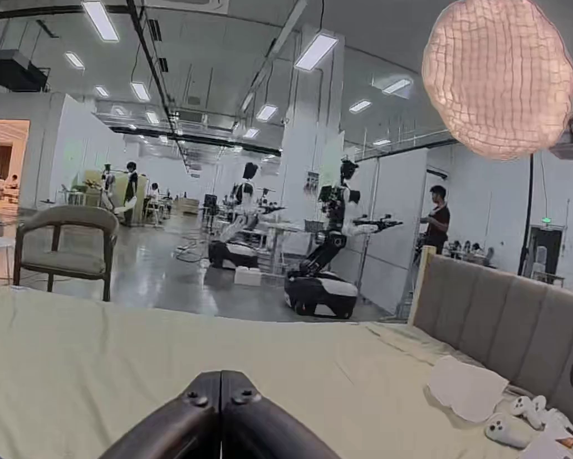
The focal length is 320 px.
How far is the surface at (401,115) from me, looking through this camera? Roughly 9.04 m.
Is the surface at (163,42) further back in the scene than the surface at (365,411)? Yes
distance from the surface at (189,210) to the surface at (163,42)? ~4.54 m
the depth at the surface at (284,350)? It's about 0.97 m away.
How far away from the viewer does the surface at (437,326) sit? The depth is 1.28 m.
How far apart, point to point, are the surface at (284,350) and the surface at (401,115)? Around 9.63 m, point to point.
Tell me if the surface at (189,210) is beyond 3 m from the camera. Yes
